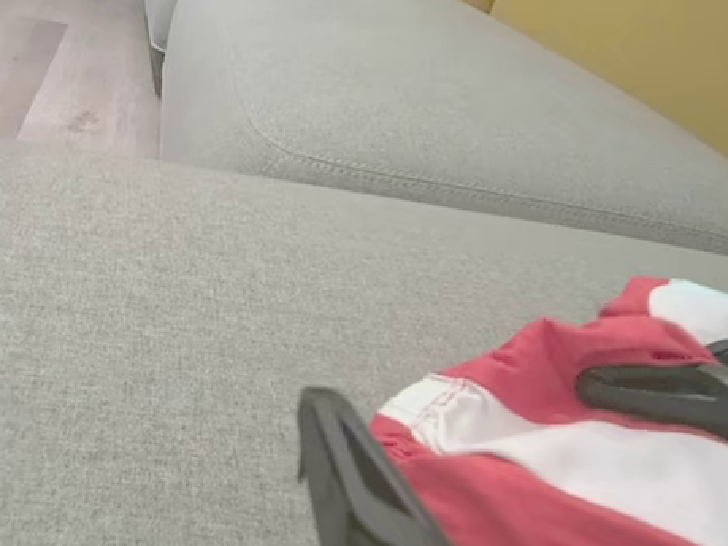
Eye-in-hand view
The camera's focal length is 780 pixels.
The estimated distance from the grey sofa seat at (395, 62) to the spot at (127, 240) is 59 cm.
The front-to-back separation from the spot at (394, 115) back to the spot at (716, 115) is 36 cm.
Looking through the camera, the spot at (571, 294) is about 38 cm away.
Given the grey sofa seat at (395, 62) and the spot at (78, 251), the farther one from the lens is the grey sofa seat at (395, 62).
The distance from the camera to the spot at (127, 240) is 31 cm.
The 3D distance between the spot at (716, 115) and the spot at (146, 527) comes to 103 cm.
As far as I can tell, the spot at (146, 527) is 18 cm from the camera.
The range from the camera to the spot at (611, 257) is 45 cm.
